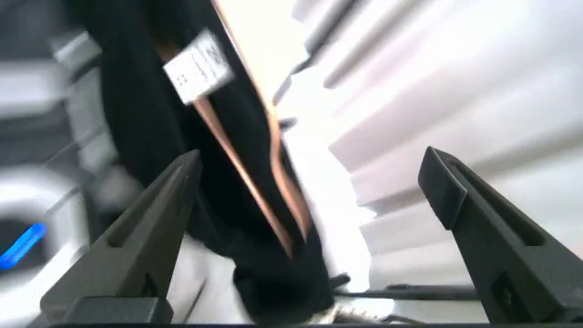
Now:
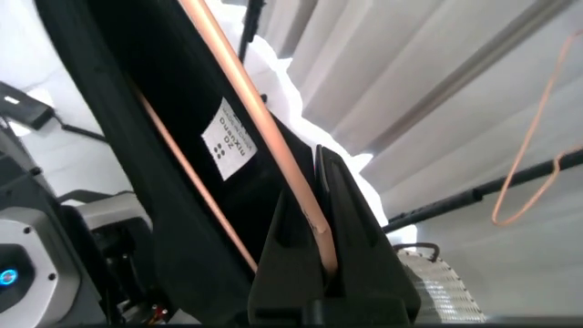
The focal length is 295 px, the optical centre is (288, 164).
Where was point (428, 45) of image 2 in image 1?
[474, 131]
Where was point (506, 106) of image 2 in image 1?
[536, 213]
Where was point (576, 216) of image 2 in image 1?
out of view
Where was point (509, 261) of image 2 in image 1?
out of view
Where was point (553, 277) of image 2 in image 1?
out of view
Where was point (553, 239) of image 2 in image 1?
out of view
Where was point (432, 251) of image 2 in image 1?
out of view
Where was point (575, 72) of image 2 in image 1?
out of view
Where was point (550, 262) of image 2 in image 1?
out of view
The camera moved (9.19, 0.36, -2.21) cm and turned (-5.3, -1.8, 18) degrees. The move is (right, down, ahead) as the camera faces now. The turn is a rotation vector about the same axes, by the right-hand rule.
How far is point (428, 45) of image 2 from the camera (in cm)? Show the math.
In image 1: (474, 131)
Lens distortion: small
Without the rotation = (474, 131) rotated by (5.3, 1.8, -18) degrees = (467, 42)
Parallax in x = 467 - 428 = 39 px
Pixels from centre = 467 - 288 = 179 px
Depth = (focal length · move right - pixels from centre · move ahead) / parallax = (295 · 9.19 - 179 · (-2.21)) / 39 = (2711.05 - (-395.59)) / 39 = 3106.64 / 39 = 79.7 cm
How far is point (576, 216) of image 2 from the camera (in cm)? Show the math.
In image 1: out of view, so can't triangulate
Estimated depth ≈ 67.9 cm
